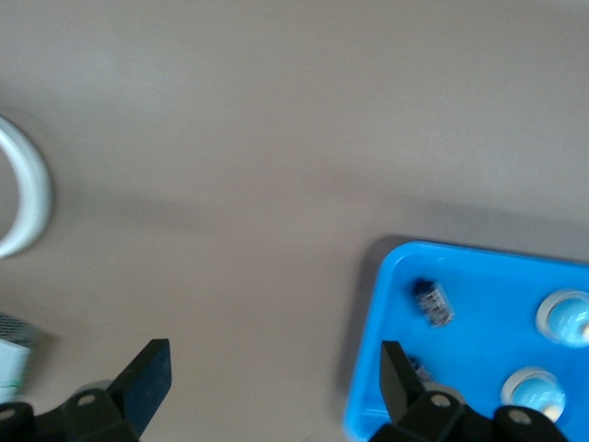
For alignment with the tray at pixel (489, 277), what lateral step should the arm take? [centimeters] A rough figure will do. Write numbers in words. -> right twenty-three centimetres
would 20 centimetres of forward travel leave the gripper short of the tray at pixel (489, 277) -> yes
